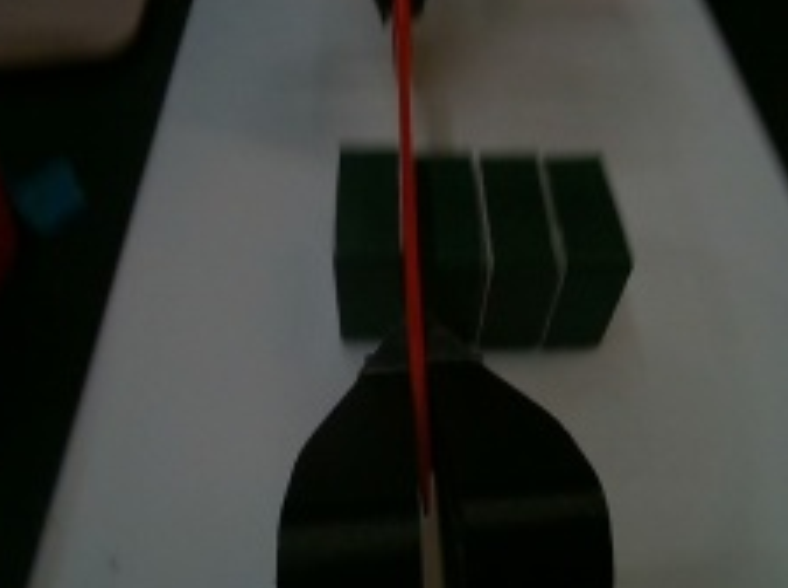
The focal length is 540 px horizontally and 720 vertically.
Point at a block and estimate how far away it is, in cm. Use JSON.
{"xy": [597, 257], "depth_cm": 15.8}
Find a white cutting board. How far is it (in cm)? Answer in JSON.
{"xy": [709, 414], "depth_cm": 17.7}
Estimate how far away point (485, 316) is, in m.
0.17
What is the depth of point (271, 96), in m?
0.25
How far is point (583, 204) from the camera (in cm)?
16.8
